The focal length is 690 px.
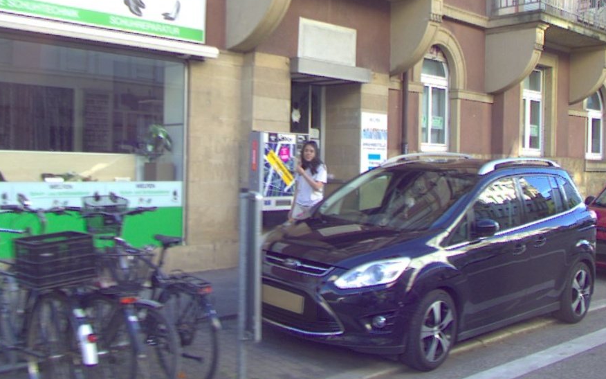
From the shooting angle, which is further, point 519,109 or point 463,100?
point 519,109

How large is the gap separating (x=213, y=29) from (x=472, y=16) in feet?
21.3

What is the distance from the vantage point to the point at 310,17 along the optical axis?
9.98 meters

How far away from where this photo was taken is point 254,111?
9.27m

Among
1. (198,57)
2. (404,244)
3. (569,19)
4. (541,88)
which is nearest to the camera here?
(404,244)

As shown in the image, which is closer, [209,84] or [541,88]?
[209,84]

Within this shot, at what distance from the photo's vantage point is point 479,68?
14.1 metres

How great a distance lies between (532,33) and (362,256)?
9.66 m

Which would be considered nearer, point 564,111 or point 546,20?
point 546,20

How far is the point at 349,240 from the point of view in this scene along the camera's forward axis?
5.48 m

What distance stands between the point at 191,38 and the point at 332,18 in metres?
2.62

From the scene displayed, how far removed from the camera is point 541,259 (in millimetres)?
6828

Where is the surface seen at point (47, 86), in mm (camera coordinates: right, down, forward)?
(-4552, -1753, 11736)

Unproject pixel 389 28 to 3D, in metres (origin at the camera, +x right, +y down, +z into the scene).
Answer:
(1.38, -2.52, 11.39)

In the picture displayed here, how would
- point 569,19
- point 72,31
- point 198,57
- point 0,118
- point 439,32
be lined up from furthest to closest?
point 569,19, point 439,32, point 0,118, point 198,57, point 72,31

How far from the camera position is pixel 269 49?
30.8 feet

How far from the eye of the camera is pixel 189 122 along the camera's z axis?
28.7 feet

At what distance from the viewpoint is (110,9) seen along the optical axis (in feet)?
25.2

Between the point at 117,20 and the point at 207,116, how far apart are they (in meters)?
1.78

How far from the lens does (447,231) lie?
19.4 ft

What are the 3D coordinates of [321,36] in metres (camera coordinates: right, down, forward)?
(0.25, -2.17, 10.18)

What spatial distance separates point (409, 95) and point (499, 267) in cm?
650

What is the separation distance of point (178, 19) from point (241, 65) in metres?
1.26
